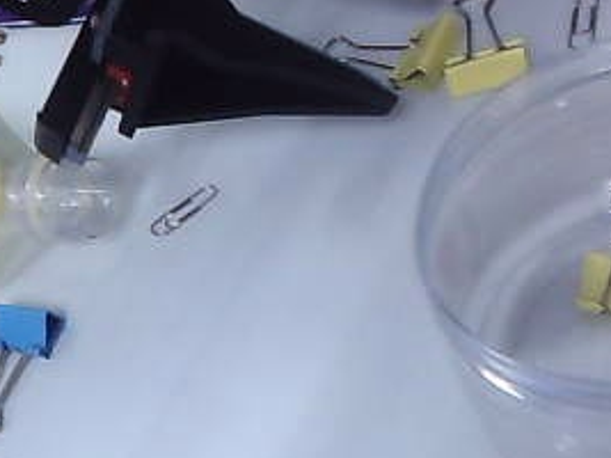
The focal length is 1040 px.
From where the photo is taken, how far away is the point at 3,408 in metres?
0.34

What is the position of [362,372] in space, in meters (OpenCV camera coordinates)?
(0.017, 0.042, 0.308)

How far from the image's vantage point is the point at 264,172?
371mm

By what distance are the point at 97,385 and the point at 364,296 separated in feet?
0.31

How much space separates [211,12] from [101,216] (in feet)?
0.31

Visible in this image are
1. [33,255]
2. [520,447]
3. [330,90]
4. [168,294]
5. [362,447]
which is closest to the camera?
[520,447]

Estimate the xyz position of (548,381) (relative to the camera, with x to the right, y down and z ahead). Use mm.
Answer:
(50, 32, 219)

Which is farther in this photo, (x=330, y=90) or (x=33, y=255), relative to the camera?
(x=33, y=255)

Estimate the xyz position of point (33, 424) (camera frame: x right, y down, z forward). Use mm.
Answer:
(-91, 65, 337)

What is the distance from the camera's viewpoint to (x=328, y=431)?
299 mm

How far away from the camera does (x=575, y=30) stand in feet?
1.19

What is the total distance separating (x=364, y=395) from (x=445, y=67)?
12.6 cm

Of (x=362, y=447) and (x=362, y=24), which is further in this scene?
(x=362, y=24)

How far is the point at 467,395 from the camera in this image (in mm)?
285

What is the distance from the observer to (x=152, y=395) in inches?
12.91

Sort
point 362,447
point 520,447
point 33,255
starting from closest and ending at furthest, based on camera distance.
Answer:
point 520,447 < point 362,447 < point 33,255

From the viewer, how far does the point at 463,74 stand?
1.166 ft

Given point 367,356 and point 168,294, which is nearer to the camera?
point 367,356

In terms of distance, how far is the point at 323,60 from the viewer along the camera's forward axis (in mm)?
319

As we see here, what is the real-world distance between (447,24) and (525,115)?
0.11 metres

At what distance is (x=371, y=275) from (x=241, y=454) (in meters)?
0.07

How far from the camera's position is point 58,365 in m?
0.35
